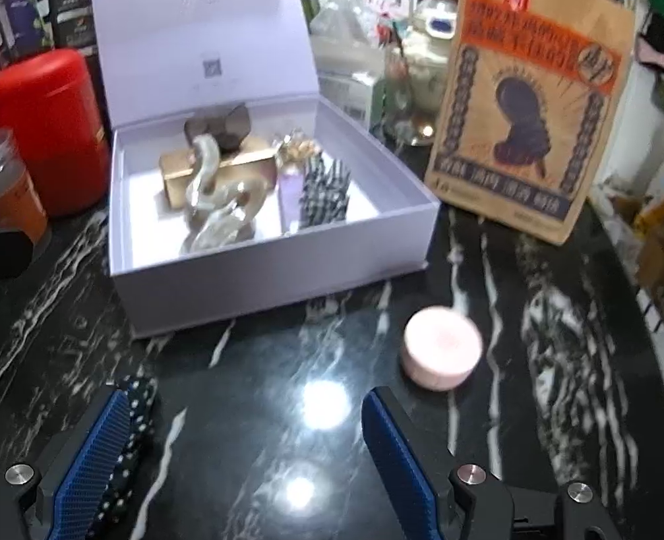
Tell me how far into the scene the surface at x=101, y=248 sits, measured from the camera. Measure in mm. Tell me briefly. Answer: From where the picture was taken, the surface at x=101, y=248 is about 302 mm away.
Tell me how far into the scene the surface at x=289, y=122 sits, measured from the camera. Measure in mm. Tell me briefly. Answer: The distance from the camera to the surface at x=289, y=122 is 420 mm.
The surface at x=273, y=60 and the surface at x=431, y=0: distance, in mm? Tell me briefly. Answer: The Euclidean distance from the surface at x=273, y=60 to the surface at x=431, y=0 measures 262 mm.
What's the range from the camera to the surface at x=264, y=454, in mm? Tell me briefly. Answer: From the lens, the surface at x=264, y=454 is about 198 mm away.
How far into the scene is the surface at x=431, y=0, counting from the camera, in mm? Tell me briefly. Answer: The surface at x=431, y=0 appears at a camera distance of 457 mm.
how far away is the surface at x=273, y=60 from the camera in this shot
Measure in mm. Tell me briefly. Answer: The surface at x=273, y=60 lies at roughly 385 mm from the camera.
